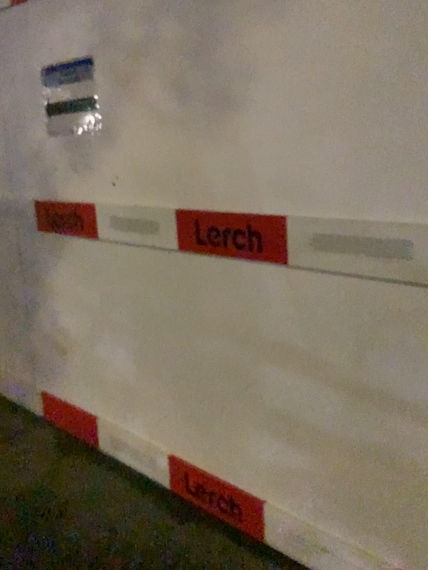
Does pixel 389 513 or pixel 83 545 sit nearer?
pixel 389 513

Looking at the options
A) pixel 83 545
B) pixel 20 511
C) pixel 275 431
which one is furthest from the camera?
pixel 20 511

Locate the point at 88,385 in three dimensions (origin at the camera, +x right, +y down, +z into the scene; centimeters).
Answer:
(-58, 46, 288)

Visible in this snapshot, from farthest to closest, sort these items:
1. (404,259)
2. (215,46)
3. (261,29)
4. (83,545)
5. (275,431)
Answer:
(83,545)
(275,431)
(215,46)
(261,29)
(404,259)

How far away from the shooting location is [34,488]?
255 cm

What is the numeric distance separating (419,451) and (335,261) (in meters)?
0.55

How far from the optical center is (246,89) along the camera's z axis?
1.82 m

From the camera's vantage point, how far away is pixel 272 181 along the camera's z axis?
1.82 meters

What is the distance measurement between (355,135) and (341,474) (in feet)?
3.27

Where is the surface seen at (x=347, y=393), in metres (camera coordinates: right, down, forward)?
(0.38, 0.31, 1.79)

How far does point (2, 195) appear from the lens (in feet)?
10.3

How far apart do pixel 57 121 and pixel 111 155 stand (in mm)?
411

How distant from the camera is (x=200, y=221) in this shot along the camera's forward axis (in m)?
2.07

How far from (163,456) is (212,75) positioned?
1.50 meters

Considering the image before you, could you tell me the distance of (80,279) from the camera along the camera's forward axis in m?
2.75

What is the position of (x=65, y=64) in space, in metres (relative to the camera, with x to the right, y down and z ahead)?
(-0.61, -0.91, 2.48)

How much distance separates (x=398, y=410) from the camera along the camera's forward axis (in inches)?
66.1

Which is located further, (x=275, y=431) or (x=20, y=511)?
(x=20, y=511)

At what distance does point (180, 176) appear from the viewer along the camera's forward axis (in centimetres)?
212

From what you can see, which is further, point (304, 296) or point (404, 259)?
point (304, 296)

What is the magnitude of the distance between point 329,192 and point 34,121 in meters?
1.63

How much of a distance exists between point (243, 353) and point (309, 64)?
951mm

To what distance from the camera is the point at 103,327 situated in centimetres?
269
